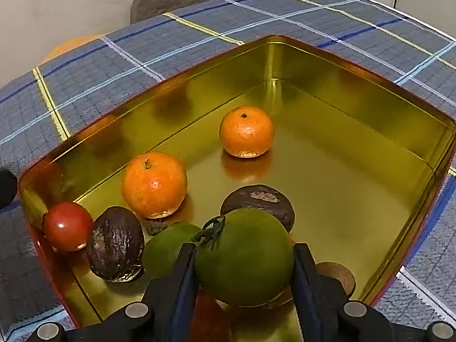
Before I do anything, I need to know how wide the green fruit at (x=245, y=254) is.
A. 34 millimetres B. 20 millimetres
Answer:
A
In the real world, how wide is the round orange at (x=155, y=179)?
A. 39 millimetres B. 81 millimetres C. 18 millimetres D. 171 millimetres
Answer:
A
Is the green fruit at (x=245, y=254) farther from the camera than the round orange at (x=155, y=179), or is it the other way around?
A. the green fruit B. the round orange
Answer:
B
